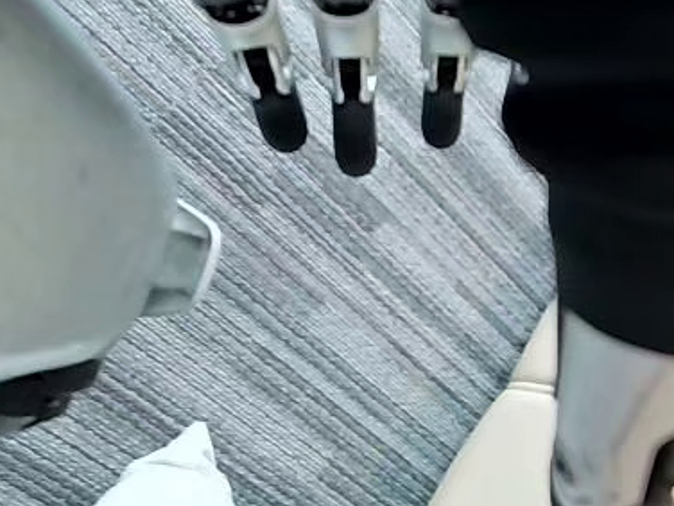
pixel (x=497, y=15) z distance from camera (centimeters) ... 6.2
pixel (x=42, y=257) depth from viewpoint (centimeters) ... 7.2
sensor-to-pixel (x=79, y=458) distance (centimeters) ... 43.1
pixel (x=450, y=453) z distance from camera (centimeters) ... 54.9
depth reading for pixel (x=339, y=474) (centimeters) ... 50.4
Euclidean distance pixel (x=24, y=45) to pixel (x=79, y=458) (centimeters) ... 43.2
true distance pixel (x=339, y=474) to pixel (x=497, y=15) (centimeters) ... 49.9
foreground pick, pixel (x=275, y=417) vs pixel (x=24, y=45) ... pixel (x=24, y=45)
